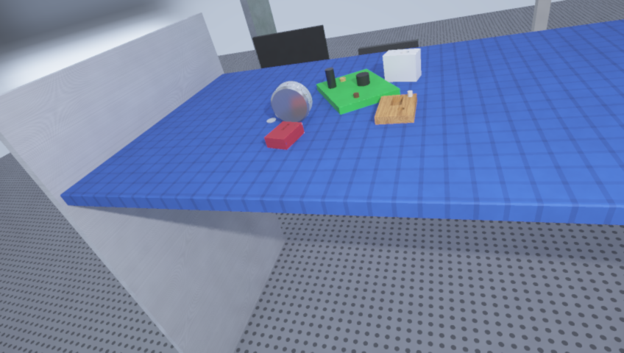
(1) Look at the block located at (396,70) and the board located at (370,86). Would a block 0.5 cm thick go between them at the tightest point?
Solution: yes
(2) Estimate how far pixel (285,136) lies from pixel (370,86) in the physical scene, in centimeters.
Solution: ~26.3 cm
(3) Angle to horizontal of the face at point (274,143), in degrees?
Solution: ~90°
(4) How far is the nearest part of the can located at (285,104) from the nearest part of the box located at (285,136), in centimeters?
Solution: ~3.1 cm
